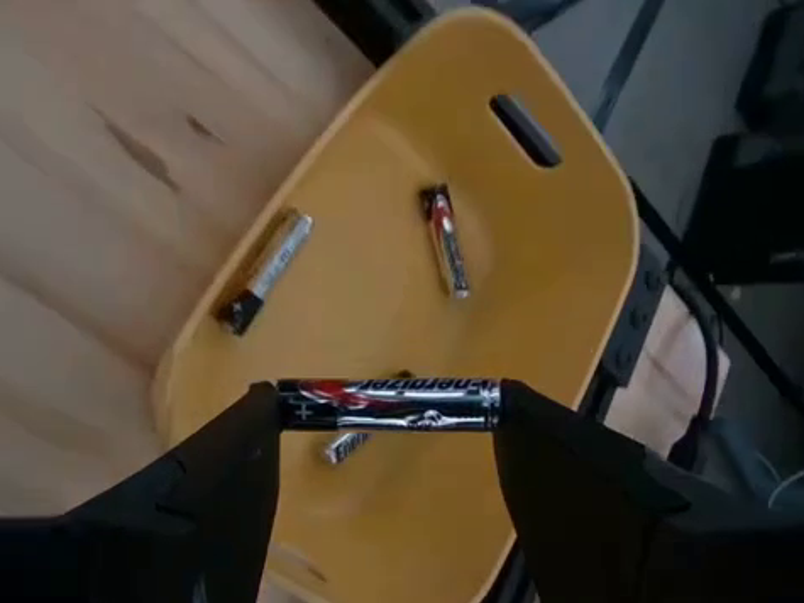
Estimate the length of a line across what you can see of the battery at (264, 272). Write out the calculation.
Real span ≈ 4.4 cm
Opposite edges: (227, 327), (304, 215)
Span in the image = √((304 - 227)² + (327 - 215)²) = 136 px
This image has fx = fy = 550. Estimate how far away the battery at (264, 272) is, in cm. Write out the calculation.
Distance from the camera = focal length · real span / span in the image = 550 · 4.4 / 136 = 17.8 cm
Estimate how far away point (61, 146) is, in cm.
15.1
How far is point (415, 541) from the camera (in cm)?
16.4
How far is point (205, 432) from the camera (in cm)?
8.2
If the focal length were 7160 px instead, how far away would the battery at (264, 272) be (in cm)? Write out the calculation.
Distance from the camera = focal length · real span / span in the image = 7160 · 4.4 / 136 = 231.6 cm
